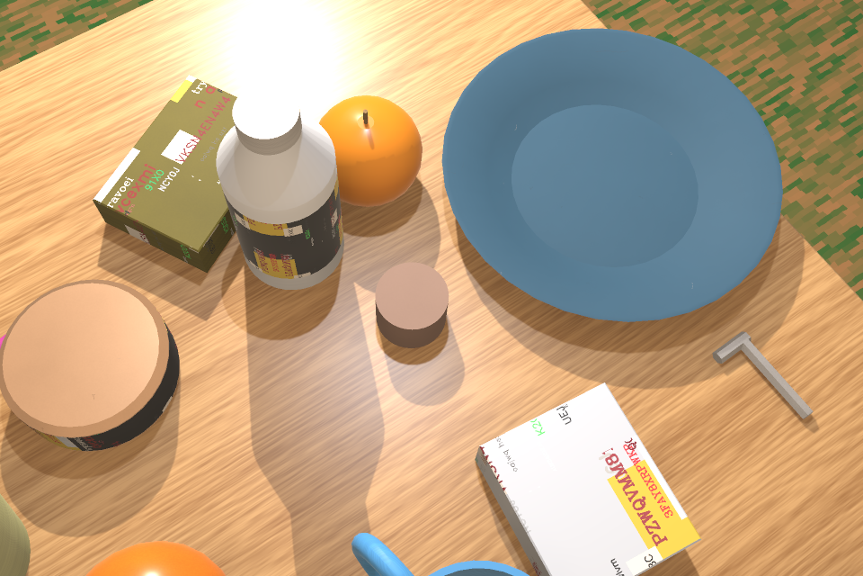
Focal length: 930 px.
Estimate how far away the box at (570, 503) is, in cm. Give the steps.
Real size ≈ 7.7 cm
Edge pixels: (516, 534), (652, 459)
Size in the image = √((652 - 516)² + (534 - 459)²) = 155 px
Depth = focal length · real size / size in the image = 930 · 7.7 / 155 = 46.2 cm
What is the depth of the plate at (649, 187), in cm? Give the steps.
Real size ≈ 19.6 cm
Edge pixels: (448, 120), (775, 229)
Size in the image = √((775 - 448)² + (229 - 120)²) = 345 px
Depth = focal length · real size / size in the image = 930 · 19.6 / 345 = 52.8 cm
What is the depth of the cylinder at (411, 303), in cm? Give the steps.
Real size ≈ 4.6 cm
Edge pixels: (411, 262), (411, 347)
Size in the image = 347 - 262 = 85 px
Depth = focal length · real size / size in the image = 930 · 4.6 / 85 = 50.3 cm
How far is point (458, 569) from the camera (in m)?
0.367
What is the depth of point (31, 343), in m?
0.468
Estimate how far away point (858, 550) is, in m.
0.476
